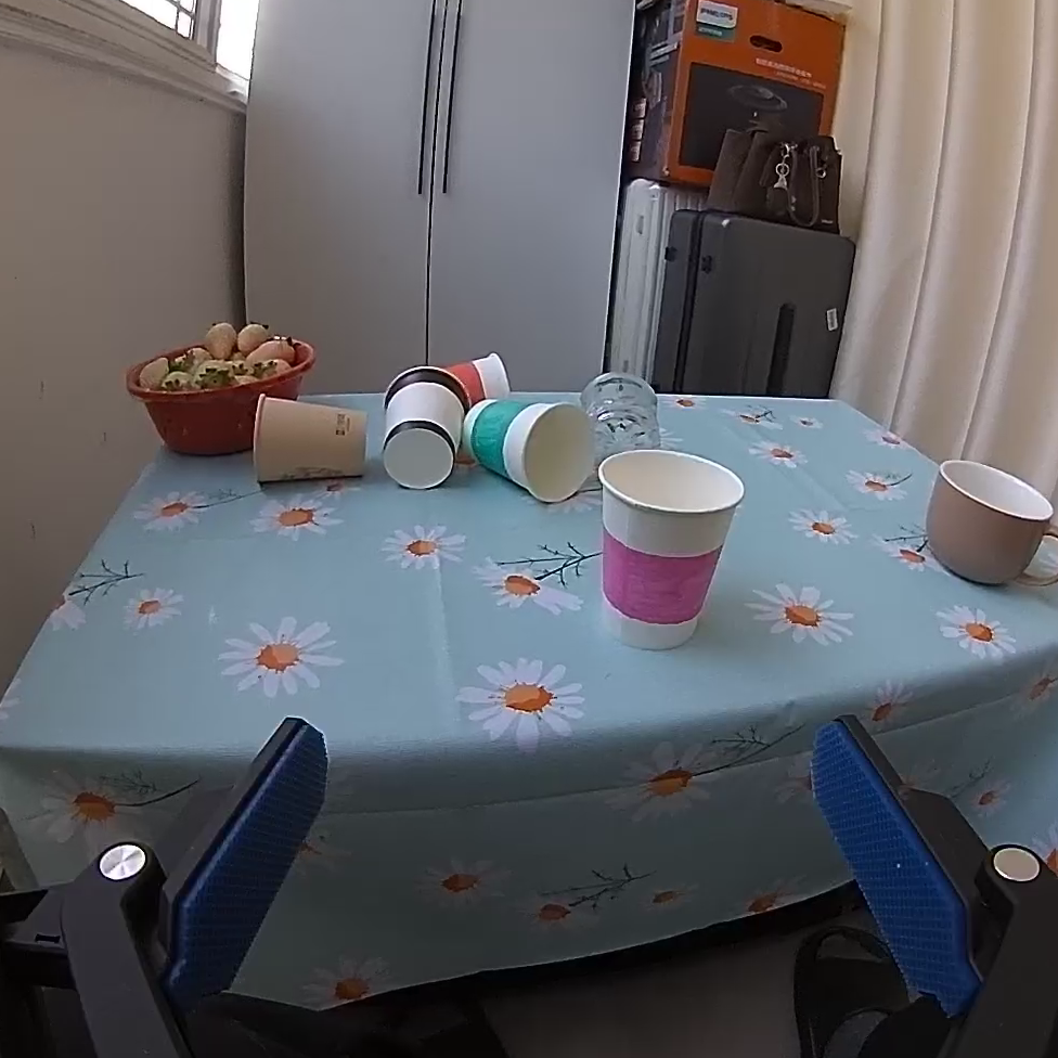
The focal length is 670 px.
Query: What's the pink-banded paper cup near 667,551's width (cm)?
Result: About 6.0 cm.
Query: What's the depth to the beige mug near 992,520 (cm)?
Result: Close to 40.6 cm.
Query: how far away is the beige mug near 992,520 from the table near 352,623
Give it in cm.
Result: Straight line: 42.2 cm.
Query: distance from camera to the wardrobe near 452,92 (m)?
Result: Estimated at 1.393 m.
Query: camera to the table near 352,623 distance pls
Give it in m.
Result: I'd estimate 0.351 m.
